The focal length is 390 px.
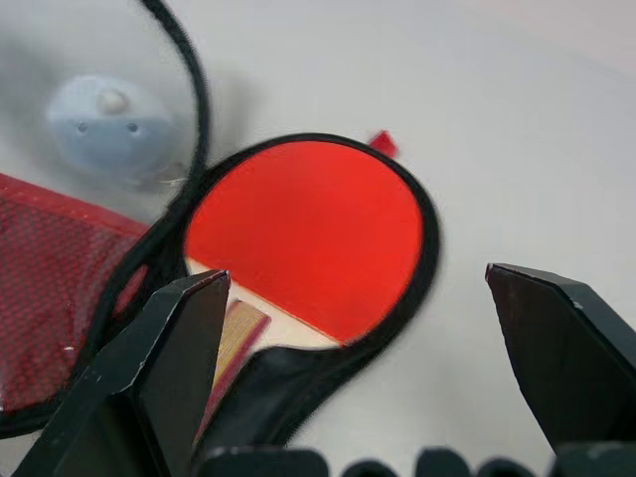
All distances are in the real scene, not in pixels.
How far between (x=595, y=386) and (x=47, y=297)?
25.7 centimetres

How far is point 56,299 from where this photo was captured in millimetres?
225

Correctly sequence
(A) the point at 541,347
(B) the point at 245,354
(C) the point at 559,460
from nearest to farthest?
(C) the point at 559,460
(A) the point at 541,347
(B) the point at 245,354

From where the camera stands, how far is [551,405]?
2.95 inches

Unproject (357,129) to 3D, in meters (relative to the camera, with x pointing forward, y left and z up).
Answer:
(0.336, -0.037, 0.094)

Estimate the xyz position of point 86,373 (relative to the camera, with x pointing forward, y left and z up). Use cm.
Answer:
(6.0, 3.5, -2.1)

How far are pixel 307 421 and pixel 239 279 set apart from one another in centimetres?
9.5

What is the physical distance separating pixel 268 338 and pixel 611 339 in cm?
19.7

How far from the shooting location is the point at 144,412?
0.059m

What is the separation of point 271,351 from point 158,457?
0.580ft

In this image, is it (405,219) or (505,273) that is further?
(405,219)

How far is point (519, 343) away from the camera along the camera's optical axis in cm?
8.7

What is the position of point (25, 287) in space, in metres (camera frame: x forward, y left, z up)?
(0.221, 0.166, -0.028)

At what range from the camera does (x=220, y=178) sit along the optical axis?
0.941 feet

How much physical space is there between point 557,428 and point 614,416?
0.043 feet

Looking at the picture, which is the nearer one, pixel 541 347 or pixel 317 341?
pixel 541 347

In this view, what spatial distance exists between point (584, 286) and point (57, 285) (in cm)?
25.4

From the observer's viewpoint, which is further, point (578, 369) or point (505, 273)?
point (505, 273)

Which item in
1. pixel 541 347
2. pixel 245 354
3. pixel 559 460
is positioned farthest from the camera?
pixel 245 354

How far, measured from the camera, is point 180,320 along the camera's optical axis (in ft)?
0.233

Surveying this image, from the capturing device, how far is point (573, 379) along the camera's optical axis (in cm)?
6.9

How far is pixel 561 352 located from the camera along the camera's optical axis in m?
0.072

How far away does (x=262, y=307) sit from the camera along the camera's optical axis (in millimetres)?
247
